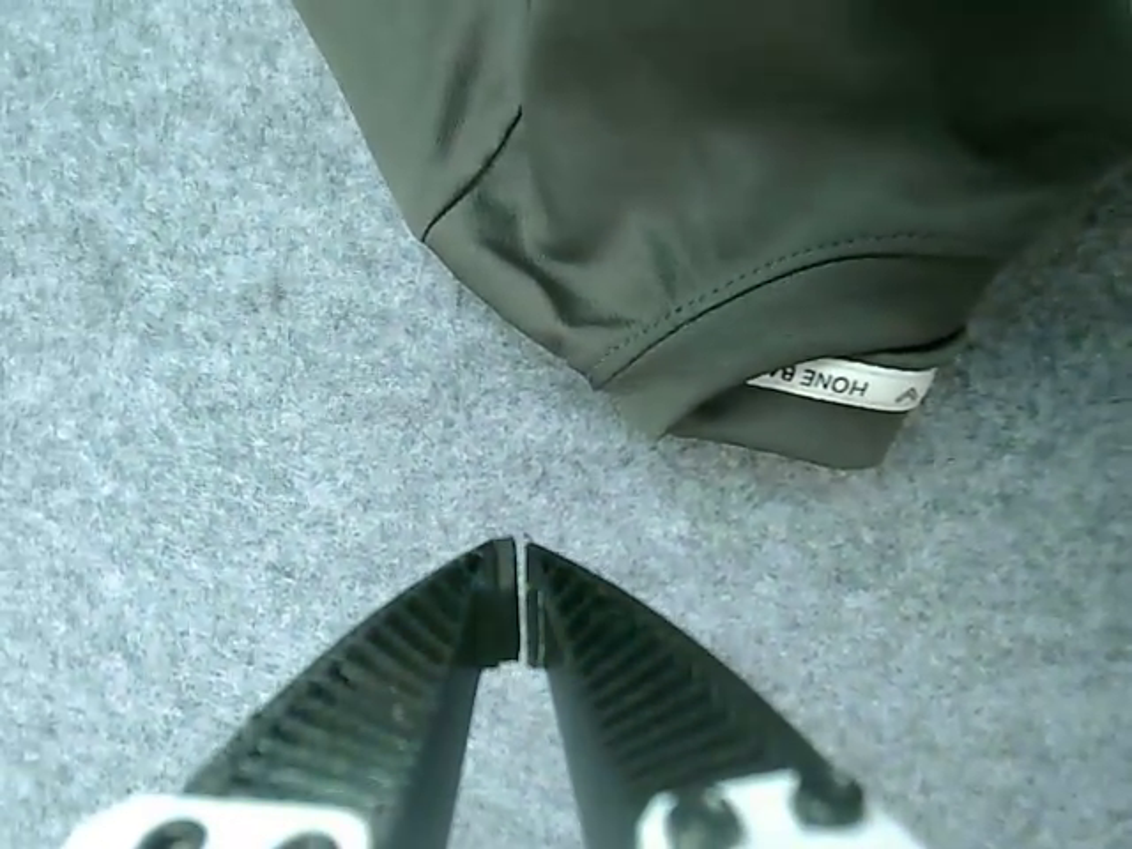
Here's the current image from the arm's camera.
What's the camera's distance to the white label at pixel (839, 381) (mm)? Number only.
168
